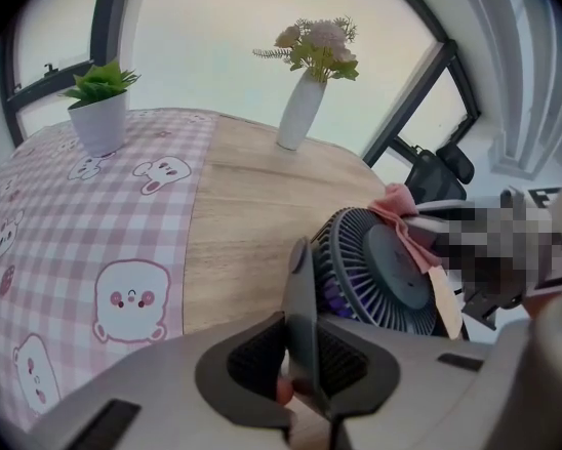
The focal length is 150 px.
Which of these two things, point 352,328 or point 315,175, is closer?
point 352,328

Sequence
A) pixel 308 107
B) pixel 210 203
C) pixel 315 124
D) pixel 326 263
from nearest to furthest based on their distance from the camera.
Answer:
pixel 326 263
pixel 210 203
pixel 308 107
pixel 315 124

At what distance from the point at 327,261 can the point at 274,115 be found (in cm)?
95.9

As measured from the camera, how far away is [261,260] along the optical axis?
16.6 centimetres

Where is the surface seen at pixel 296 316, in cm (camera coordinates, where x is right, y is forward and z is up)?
(1.1, 9.8, -6.4)

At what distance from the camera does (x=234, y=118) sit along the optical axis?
423 mm

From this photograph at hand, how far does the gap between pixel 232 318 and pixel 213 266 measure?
0.053 metres

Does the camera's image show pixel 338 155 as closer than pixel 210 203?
No

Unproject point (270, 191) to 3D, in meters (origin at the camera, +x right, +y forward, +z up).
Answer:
(-0.018, 0.248, 0.055)

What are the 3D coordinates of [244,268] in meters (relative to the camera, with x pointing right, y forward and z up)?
(-0.038, 0.154, -0.044)

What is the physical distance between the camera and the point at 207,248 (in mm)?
154

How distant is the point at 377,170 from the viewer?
45.23 inches

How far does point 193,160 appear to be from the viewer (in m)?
0.237

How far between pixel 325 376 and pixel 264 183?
0.252m

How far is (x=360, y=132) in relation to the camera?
928 millimetres

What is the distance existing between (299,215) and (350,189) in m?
0.208

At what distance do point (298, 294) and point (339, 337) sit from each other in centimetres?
4.6

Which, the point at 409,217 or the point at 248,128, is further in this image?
the point at 248,128

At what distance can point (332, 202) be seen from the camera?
0.958 ft

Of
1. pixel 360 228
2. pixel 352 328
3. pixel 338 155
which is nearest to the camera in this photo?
pixel 352 328

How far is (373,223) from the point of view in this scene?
13.6cm

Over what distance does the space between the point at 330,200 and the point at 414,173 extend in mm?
1042

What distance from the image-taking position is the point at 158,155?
0.218 metres
